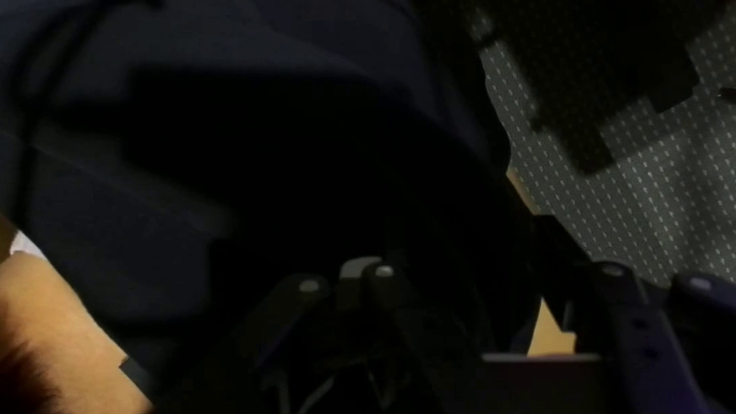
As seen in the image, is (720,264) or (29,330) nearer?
(29,330)

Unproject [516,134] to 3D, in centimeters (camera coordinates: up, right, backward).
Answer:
(17.2, 35.4, -118.1)

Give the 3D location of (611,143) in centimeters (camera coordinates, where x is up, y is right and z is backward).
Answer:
(14.7, 56.7, -114.6)

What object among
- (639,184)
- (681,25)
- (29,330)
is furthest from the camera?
(639,184)

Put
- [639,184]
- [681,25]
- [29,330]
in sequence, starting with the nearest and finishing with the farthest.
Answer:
[29,330]
[681,25]
[639,184]

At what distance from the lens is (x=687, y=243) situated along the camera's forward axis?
3.875 ft

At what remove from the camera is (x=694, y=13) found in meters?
1.036

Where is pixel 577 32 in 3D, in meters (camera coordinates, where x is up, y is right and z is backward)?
(0.387, 0.464, -1.088)

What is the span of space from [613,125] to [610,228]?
251mm

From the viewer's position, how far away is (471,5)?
1.113 m

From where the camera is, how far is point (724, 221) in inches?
45.26

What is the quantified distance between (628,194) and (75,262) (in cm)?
121.5

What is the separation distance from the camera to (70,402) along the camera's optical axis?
19.8cm

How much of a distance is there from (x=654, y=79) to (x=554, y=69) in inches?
8.38

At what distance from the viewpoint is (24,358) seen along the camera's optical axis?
194mm

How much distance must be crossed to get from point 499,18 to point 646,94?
371mm

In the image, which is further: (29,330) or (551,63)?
(551,63)

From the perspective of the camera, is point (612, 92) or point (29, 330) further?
point (612, 92)

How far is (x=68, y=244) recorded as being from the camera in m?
0.213

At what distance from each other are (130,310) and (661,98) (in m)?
1.197

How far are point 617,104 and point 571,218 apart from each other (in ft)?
0.941

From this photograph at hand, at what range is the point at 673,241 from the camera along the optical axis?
3.895 feet

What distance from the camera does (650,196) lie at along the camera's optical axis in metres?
1.165
